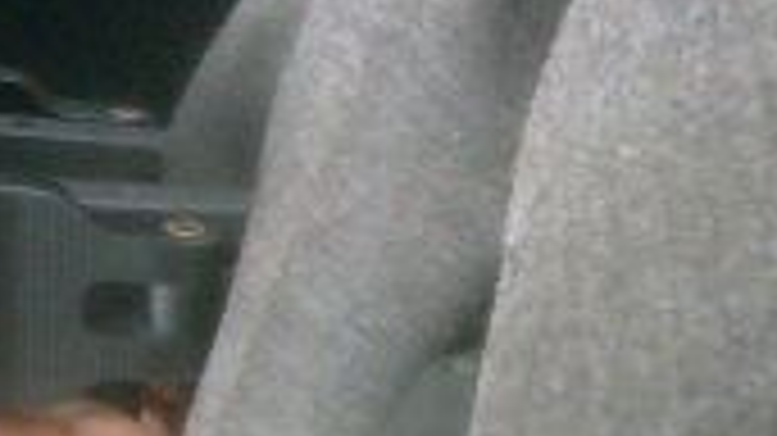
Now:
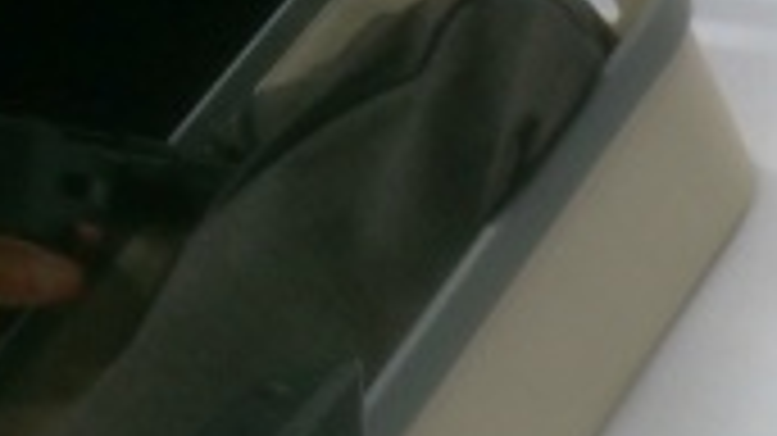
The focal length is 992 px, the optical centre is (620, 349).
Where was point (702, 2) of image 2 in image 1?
out of view
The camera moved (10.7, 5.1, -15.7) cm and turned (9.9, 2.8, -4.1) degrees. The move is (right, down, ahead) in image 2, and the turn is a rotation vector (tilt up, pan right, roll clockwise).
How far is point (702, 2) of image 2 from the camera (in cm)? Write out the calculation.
Same point in image 1: out of view, so can't triangulate
Depth ≈ 41.4 cm
